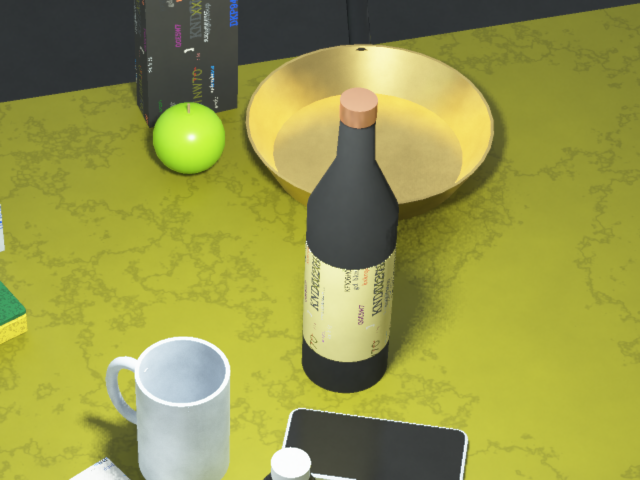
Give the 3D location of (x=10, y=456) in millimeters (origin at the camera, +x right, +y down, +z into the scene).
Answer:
(-261, 183, 1805)

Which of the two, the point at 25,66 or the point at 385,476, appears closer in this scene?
the point at 385,476

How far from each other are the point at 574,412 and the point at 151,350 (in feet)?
1.247

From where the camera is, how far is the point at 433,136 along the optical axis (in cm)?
211.7

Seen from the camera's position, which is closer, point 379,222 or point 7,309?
point 379,222

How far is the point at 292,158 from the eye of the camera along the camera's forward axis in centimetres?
208.7

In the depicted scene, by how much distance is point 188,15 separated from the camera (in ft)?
6.699

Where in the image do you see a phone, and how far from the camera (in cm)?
(375, 447), 181.4 cm

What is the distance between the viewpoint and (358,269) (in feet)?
5.794

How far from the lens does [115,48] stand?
3447 millimetres

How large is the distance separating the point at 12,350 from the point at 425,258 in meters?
0.392

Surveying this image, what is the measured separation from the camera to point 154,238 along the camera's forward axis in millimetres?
2004

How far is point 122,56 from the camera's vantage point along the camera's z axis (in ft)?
11.263

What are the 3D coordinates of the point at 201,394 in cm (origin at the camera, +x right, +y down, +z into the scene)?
(-10.0, 13.0, 180.1)

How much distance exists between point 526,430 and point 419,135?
391 mm

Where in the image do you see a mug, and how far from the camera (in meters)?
(176, 426), 1.723 meters

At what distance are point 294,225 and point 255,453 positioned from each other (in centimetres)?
28.6

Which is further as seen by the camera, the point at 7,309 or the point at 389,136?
the point at 389,136

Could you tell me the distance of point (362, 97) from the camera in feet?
5.551
